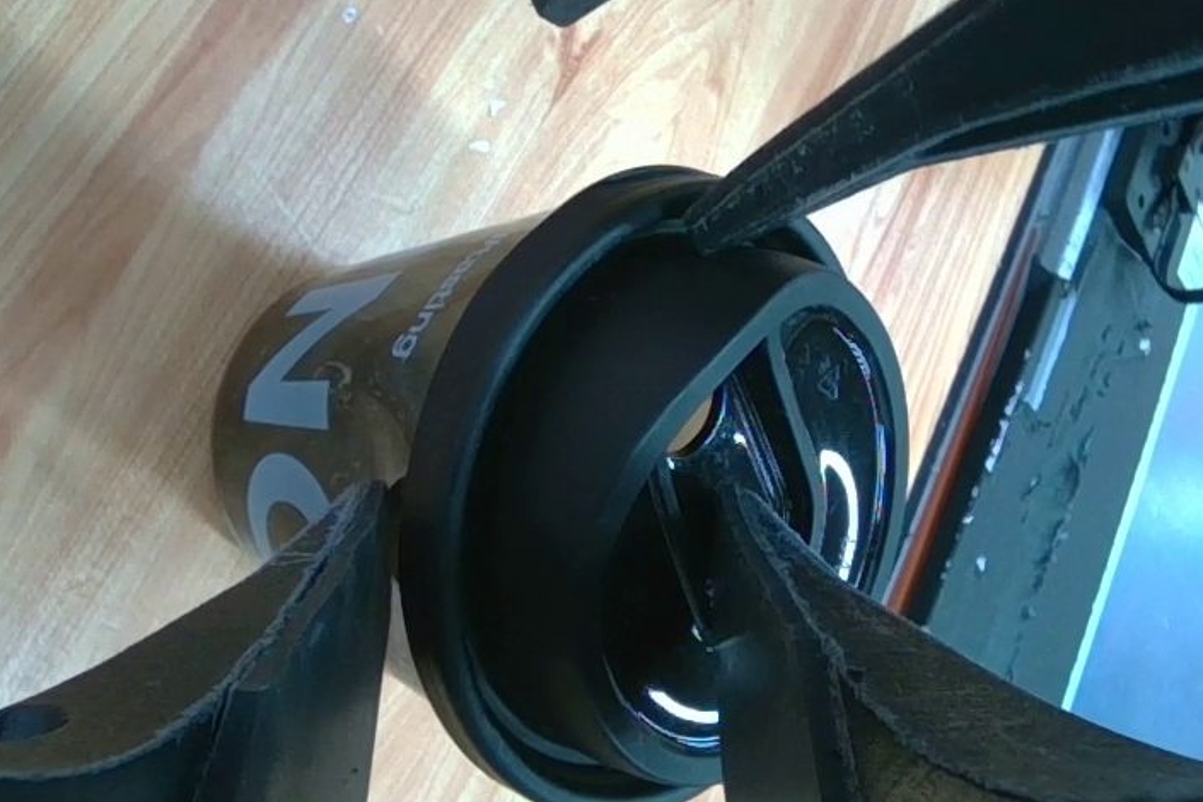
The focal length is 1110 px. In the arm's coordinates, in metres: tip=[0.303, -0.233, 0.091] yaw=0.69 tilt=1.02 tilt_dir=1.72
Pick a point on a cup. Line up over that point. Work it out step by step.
Cup: at (335, 371)
Spot straight below the gripper: (549, 521)
Offset right in the picture ≈ -0.013 m
Offset up in the picture ≈ 0.019 m
Picture right, in the arm's axes = (cos(yaw), sin(yaw)) = (cos(0.69), sin(0.69)) = (0.771, 0.637)
Picture up, in the arm's axes = (-sin(yaw), cos(yaw)) = (-0.637, 0.771)
Move = offset right × picture right + offset up × picture up = -0.013 × (0.771, 0.637) + 0.019 × (-0.637, 0.771) = (-0.022, 0.006) m
Target = tip + move = (0.303, -0.233) + (-0.022, 0.006) = (0.281, -0.227) m
Distance to move = √((-0.022)² + 0.006²) = 0.023 m
Lined up before moving (within 0.02 m)? 0.023 ≥ 0.02, so no
